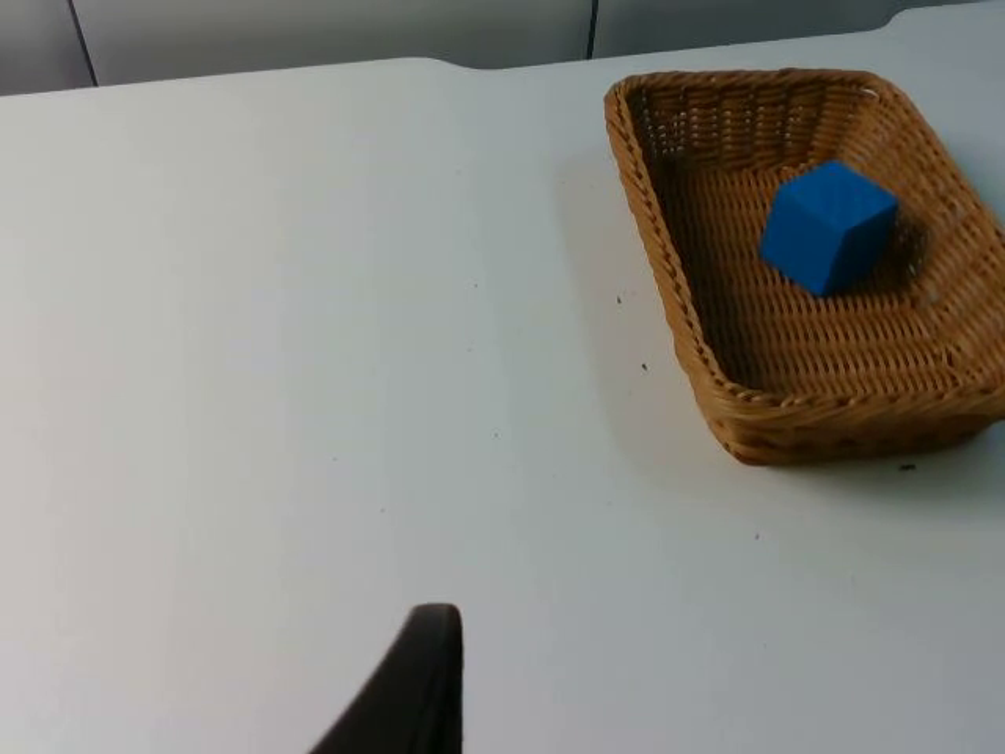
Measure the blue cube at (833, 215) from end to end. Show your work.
Physical span ≈ 6.6 cm
Edges: (793, 278), (859, 175)
Span in pixels = √((859 − 793)² + (278 − 175)²) = 122 px
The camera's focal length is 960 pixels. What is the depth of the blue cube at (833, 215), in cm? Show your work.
Distance from the camera = focal length × physical span / span in pixels = 960 × 6.6 / 122 = 51.9 cm
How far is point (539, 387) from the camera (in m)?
0.525
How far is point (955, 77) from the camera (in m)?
0.764
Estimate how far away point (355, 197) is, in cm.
63.0
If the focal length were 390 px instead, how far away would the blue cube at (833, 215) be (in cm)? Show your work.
Distance from the camera = focal length × physical span / span in pixels = 390 × 6.6 / 122 = 21.1 cm
